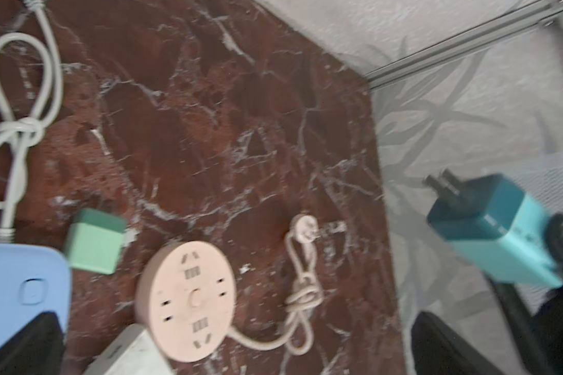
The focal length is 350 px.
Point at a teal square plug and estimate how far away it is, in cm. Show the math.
Position in the image: (95, 237)
Endpoints: (67, 235), (121, 246)
Apparent span = √((121 − 67)² + (246 − 235)²) = 55 px
True span ≈ 4.4 cm
Distance = focal length × true span ÷ apparent span = 350 × 4.4 ÷ 55 = 28.0 cm
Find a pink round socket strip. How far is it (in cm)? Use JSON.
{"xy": [185, 295], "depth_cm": 33.3}
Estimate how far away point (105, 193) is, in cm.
33.3
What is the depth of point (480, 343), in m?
0.607
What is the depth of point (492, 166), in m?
0.654
